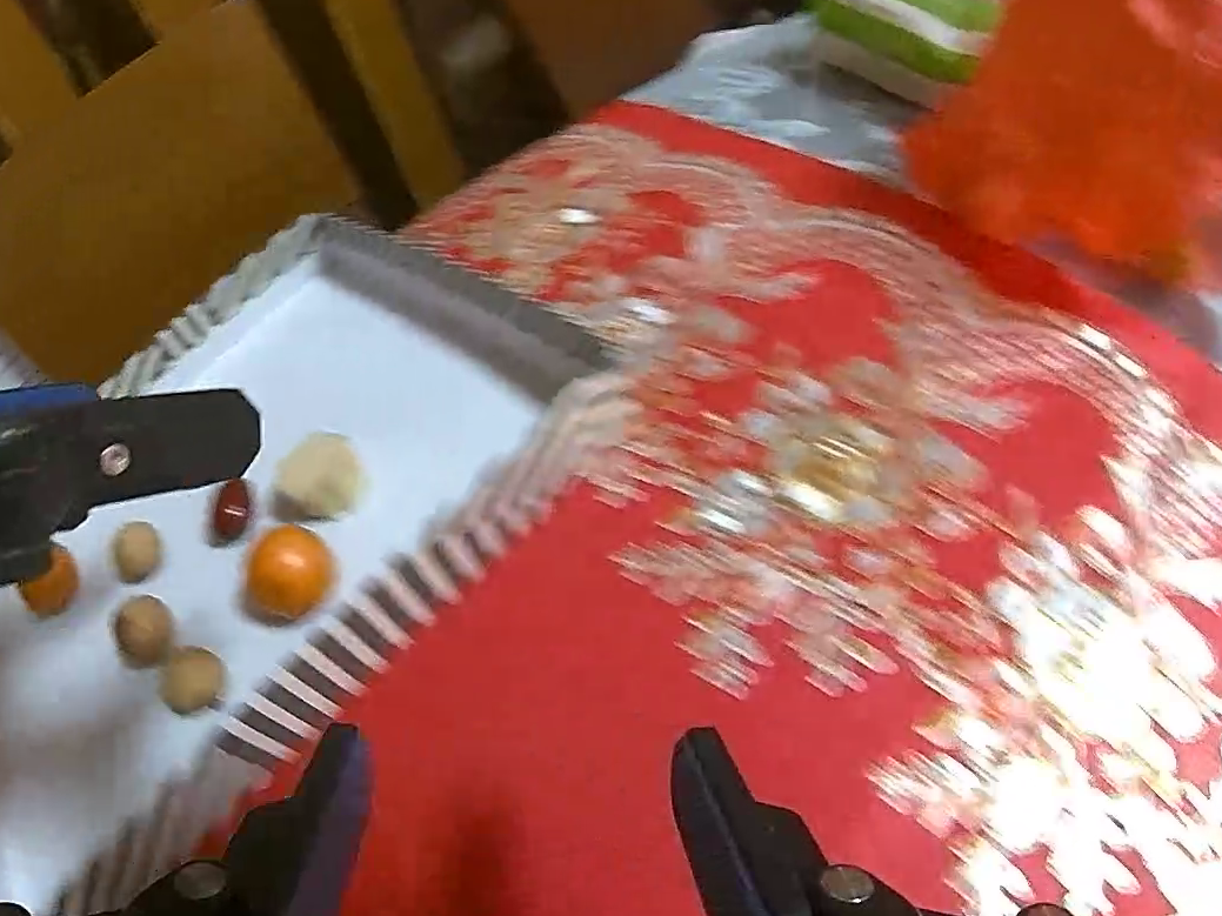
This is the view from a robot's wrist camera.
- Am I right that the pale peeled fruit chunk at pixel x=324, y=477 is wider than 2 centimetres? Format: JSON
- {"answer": true}
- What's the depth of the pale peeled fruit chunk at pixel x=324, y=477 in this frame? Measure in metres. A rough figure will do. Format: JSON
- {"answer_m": 0.26}
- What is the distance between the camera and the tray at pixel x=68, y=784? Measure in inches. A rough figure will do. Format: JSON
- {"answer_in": 10}
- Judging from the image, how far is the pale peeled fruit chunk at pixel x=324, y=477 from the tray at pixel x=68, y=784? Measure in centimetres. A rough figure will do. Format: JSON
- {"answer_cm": 17}
